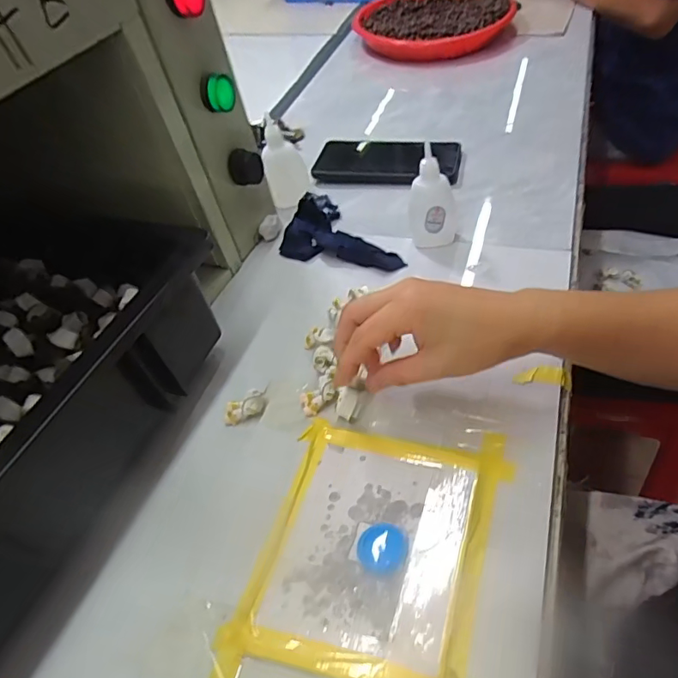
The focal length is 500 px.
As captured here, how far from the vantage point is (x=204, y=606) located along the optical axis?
11.79 inches

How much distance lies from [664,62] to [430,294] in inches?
36.17

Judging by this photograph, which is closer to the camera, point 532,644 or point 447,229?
point 532,644

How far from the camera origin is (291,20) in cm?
109.5

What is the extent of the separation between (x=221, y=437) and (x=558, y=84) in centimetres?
61.7

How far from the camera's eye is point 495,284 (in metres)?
0.453

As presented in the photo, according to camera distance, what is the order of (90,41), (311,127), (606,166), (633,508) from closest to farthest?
(90,41)
(633,508)
(311,127)
(606,166)

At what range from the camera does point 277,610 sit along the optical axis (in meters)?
0.286

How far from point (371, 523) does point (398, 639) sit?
0.223 ft

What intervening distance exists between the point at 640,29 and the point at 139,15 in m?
0.818

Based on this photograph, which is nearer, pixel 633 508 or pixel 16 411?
pixel 16 411

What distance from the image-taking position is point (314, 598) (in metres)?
0.286

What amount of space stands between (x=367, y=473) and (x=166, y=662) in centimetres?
15.6

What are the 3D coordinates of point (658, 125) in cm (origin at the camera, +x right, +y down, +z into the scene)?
(66.4, -43.8, 99.3)

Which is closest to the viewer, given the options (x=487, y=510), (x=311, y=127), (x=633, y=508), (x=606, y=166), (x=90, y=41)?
(x=487, y=510)

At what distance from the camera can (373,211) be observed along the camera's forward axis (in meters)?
0.562

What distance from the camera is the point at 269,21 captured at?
109.6 centimetres

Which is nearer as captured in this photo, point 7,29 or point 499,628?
point 499,628

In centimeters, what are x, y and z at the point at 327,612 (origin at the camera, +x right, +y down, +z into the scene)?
(-0.6, 15.7, 27.9)

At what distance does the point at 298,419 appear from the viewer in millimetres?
380

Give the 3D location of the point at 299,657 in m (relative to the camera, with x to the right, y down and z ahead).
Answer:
(-0.020, 0.176, 0.268)

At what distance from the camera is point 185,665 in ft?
0.922

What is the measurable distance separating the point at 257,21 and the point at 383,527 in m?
1.115
